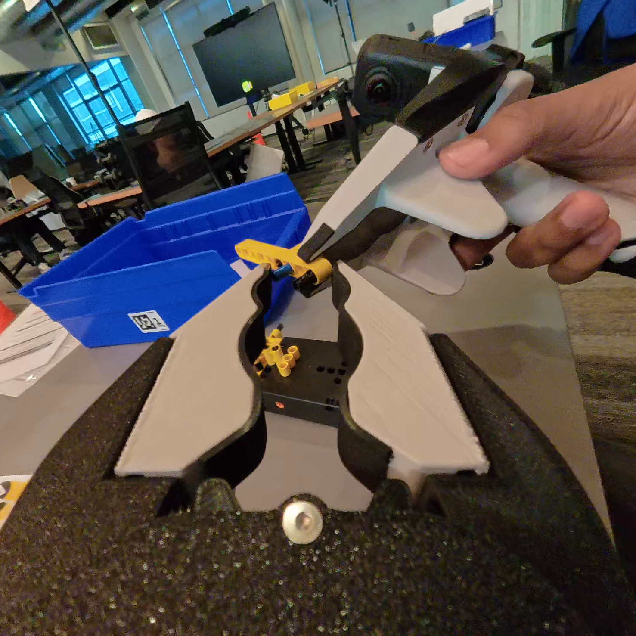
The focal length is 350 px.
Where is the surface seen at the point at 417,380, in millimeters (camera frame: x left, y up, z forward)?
(-23, -14, 83)

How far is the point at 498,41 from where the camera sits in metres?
1.782

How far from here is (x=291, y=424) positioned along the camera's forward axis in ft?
0.830

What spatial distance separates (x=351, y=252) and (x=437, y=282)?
4.4cm

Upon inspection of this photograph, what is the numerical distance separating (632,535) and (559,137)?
0.801 ft

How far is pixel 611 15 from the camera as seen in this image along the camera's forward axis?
59.01 inches

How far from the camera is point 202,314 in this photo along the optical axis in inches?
3.98

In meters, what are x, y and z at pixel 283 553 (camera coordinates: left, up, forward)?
(0.005, -0.033, 0.050)

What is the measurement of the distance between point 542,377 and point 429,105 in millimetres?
178

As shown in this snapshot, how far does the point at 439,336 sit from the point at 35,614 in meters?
0.093

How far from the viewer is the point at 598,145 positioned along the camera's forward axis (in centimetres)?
14.7

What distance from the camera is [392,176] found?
134mm

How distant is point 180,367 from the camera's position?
84 millimetres

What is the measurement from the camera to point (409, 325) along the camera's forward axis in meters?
0.100

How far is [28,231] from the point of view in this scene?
11.955 feet

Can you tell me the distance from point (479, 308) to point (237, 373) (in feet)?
0.844

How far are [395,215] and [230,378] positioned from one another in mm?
130

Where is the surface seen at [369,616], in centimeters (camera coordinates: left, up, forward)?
(-0.6, -3.7, 4.5)
